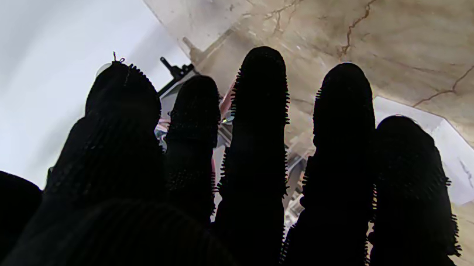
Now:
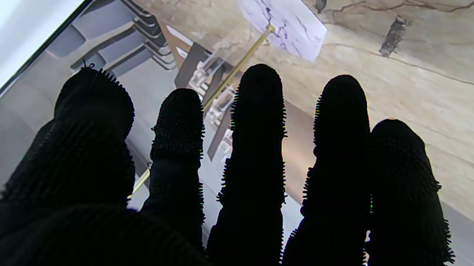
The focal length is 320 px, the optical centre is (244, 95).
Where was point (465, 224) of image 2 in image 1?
out of view
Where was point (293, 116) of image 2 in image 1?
hidden
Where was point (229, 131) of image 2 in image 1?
hidden
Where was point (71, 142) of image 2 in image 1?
on the gripper
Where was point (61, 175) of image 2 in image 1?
on the gripper
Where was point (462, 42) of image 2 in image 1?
out of view
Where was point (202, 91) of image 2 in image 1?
hidden
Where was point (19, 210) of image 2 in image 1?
on the gripper
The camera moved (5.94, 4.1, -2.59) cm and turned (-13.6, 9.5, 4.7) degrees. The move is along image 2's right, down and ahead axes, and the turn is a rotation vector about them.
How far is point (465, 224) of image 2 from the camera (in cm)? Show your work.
Match in image 1: out of view, so can't triangulate
Estimated depth ≈ 42.5 cm
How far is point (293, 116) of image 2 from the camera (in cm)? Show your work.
Match in image 1: hidden, so can't triangulate
Estimated depth ≈ 59.5 cm
